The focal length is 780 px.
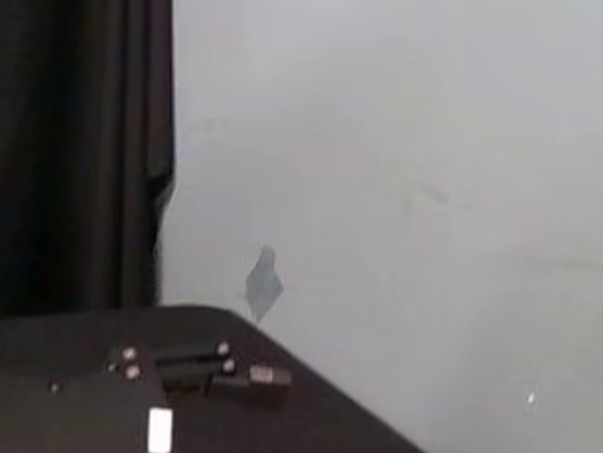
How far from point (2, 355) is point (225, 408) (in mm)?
198

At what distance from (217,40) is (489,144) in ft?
1.227

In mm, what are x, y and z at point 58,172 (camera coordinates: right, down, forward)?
(-274, -60, 878)

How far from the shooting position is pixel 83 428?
271 mm

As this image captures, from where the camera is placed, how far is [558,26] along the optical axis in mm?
465

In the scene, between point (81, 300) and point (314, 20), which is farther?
point (81, 300)

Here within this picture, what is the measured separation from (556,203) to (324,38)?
264 mm

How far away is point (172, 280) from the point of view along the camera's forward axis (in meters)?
0.917

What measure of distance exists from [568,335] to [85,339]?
0.412m

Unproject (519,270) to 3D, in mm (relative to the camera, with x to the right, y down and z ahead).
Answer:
(137, 29, 491)

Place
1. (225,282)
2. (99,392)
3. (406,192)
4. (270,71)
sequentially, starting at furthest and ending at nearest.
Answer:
(225,282), (270,71), (406,192), (99,392)

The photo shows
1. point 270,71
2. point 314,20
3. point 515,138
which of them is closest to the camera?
point 515,138

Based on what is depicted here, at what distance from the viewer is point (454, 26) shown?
0.531 m

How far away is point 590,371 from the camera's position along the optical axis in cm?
44.7

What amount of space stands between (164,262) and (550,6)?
581 millimetres

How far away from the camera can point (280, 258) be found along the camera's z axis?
71.7 centimetres

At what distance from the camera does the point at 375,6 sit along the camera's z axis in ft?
1.953

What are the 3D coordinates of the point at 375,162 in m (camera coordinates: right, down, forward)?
(0.056, -0.048, 0.603)

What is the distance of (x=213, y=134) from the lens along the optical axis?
81.2 cm

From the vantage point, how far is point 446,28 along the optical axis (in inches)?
21.15

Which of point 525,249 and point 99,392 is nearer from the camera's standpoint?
point 99,392

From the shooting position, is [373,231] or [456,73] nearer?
[456,73]

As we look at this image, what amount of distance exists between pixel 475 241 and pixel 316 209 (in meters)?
0.182
